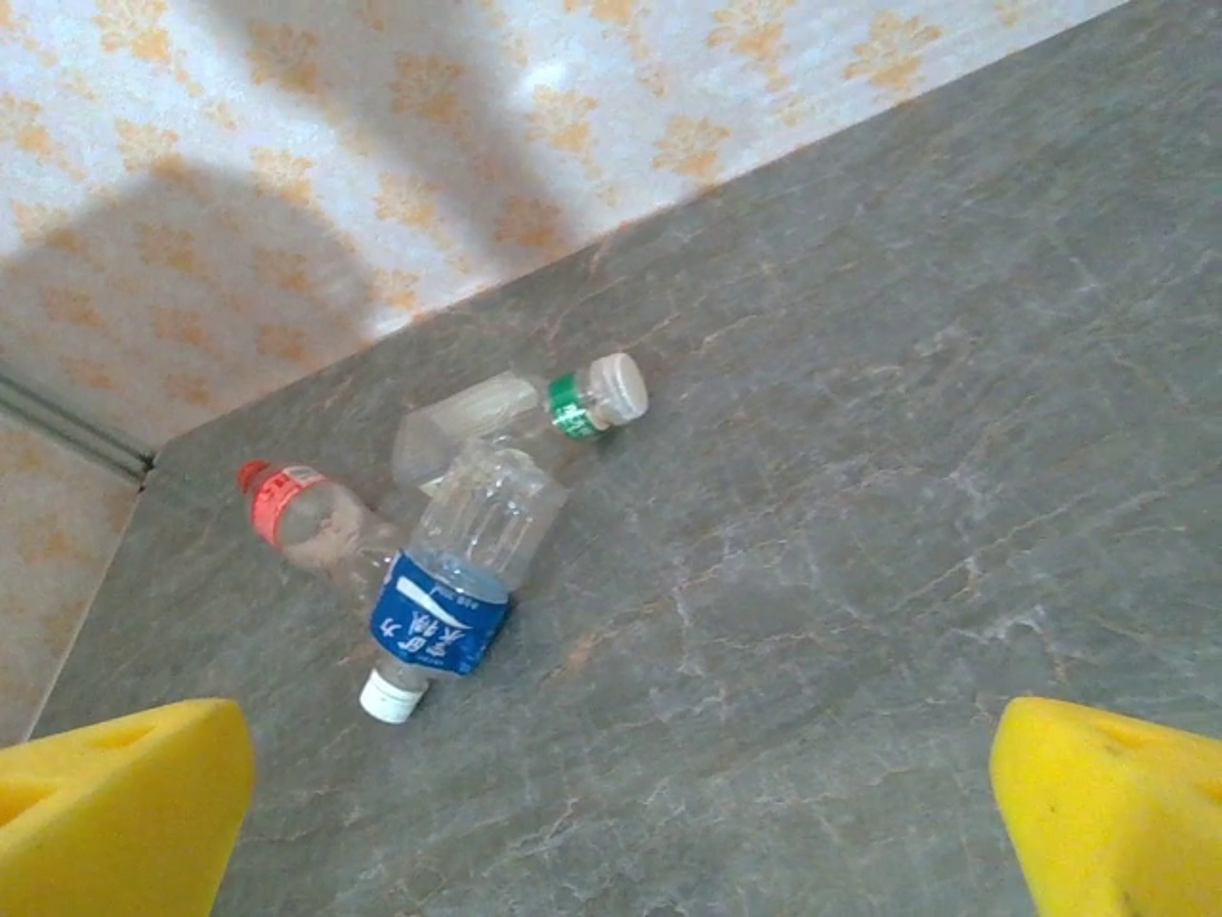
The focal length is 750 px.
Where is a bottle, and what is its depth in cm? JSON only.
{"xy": [579, 405], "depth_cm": 43.4}
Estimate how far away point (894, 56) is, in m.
0.484
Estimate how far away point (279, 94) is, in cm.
51.8
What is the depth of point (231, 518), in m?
0.650
